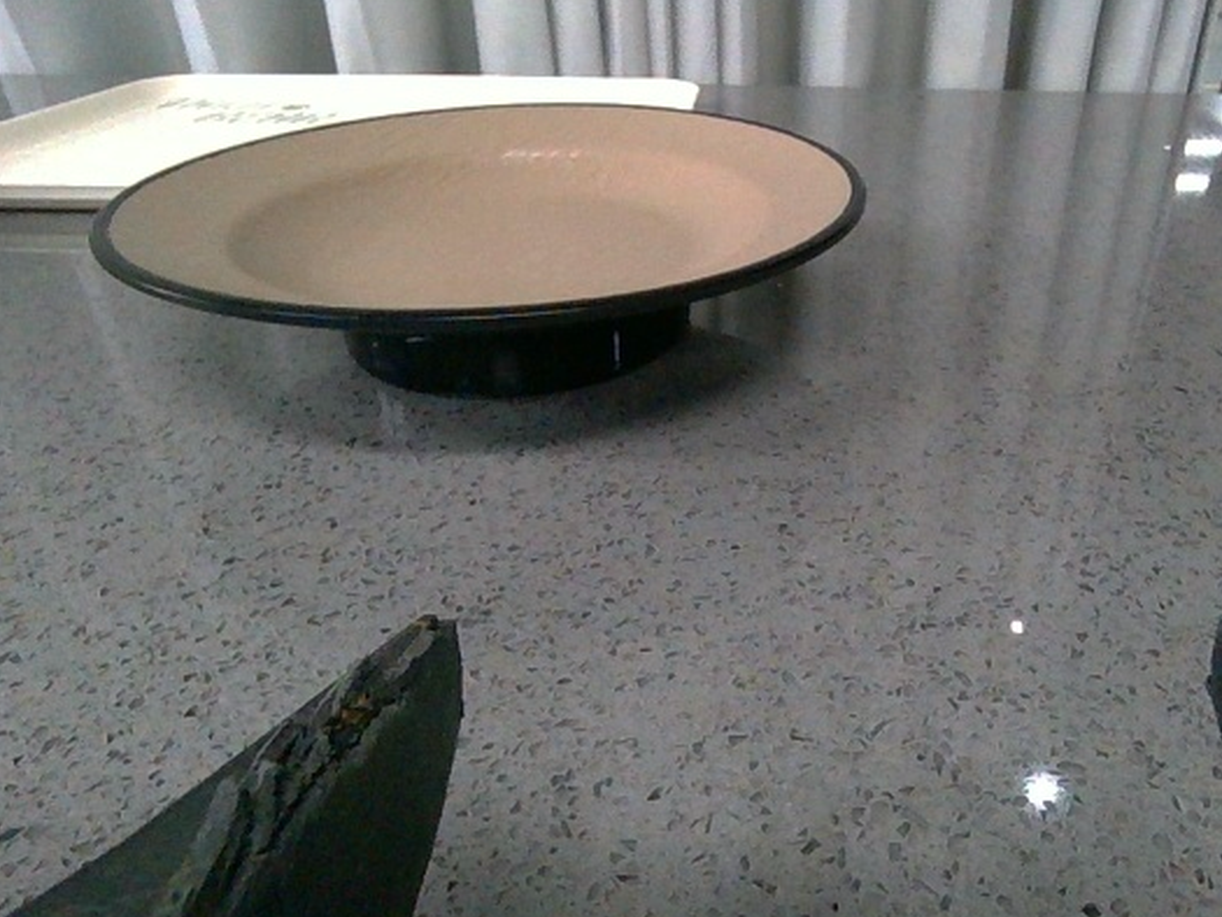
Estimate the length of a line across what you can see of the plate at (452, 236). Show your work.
Actual size ≈ 18.4 cm
Opposite edges: (94, 249), (825, 249)
Apparent size = 825 - 94 = 731 px
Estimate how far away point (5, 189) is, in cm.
41.4
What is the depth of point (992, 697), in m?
0.17
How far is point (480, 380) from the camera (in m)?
0.27
